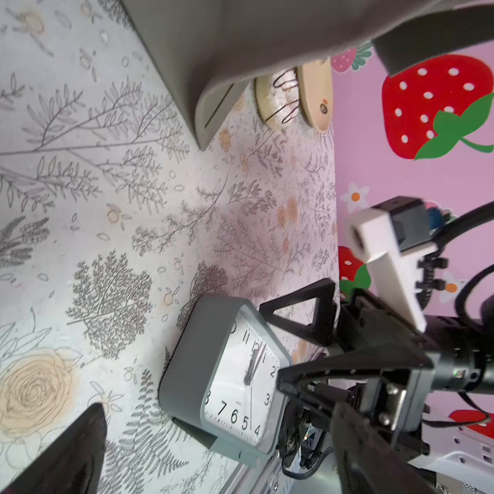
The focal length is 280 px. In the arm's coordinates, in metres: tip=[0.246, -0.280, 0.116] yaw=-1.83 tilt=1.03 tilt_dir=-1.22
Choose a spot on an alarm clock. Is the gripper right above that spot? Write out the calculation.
Alarm clock: at (222, 400)
Spot straight below the gripper: (73, 357)
Gap right in the picture ≈ 0.105 m
Gap up in the picture ≈ -0.052 m
Picture right, in the arm's axes = (cos(yaw), sin(yaw)) = (cos(-1.83), sin(-1.83)) = (-0.256, -0.967)
Picture up, in the arm's axes = (-sin(yaw), cos(yaw)) = (0.967, -0.256)
Move = gap right × picture right + gap up × picture up = 0.105 × (-0.256, -0.967) + (-0.052) × (0.967, -0.256) = (-0.077, -0.088) m
New position = tip + move = (0.246, -0.280) + (-0.077, -0.088) = (0.169, -0.368) m
Distance to move = √((-0.077)² + (-0.088)²) = 0.117 m
Lined up (within 0.02 m)? 0.117 ≥ 0.02, so no
